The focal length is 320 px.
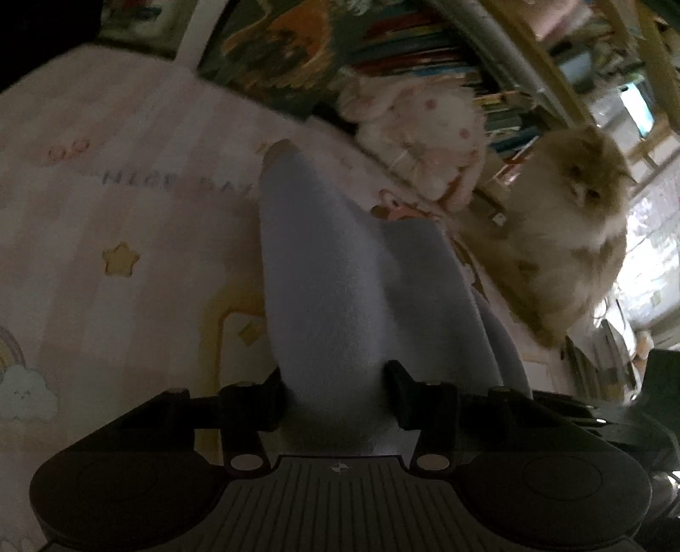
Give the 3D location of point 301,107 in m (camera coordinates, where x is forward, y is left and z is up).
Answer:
(0.360, 0.051, 0.241)

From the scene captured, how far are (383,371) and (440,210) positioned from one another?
0.407 metres

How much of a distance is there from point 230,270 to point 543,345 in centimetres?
50.2

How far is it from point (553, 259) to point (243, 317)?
451 millimetres

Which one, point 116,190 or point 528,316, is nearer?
point 116,190

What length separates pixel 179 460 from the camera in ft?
0.182

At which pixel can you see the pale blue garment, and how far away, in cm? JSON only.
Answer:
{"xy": [340, 276], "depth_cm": 14.7}

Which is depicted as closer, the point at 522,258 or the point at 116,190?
the point at 116,190

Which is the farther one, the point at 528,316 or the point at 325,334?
the point at 528,316

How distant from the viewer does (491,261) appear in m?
0.457

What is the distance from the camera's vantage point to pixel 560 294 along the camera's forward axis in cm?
40.9

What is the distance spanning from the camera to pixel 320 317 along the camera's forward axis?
0.444 feet

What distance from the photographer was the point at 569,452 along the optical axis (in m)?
0.052

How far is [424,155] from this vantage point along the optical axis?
40.7cm

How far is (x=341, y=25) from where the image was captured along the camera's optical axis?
0.946 ft

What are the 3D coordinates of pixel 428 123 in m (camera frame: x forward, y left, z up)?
(0.380, -0.120, 0.232)

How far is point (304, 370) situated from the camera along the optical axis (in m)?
0.124

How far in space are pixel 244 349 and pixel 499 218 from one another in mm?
570
